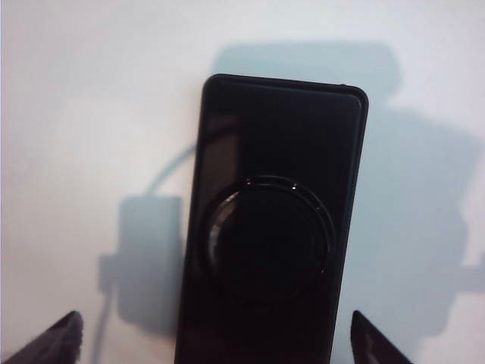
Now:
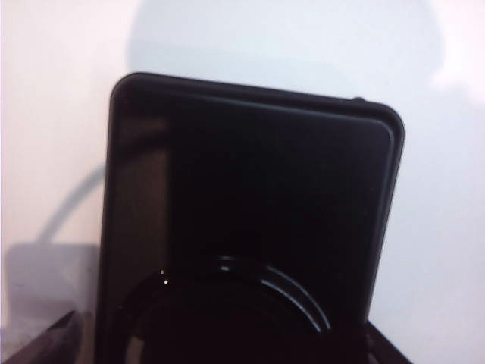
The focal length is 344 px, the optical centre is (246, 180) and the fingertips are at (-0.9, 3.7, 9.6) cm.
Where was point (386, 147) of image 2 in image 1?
[357, 110]
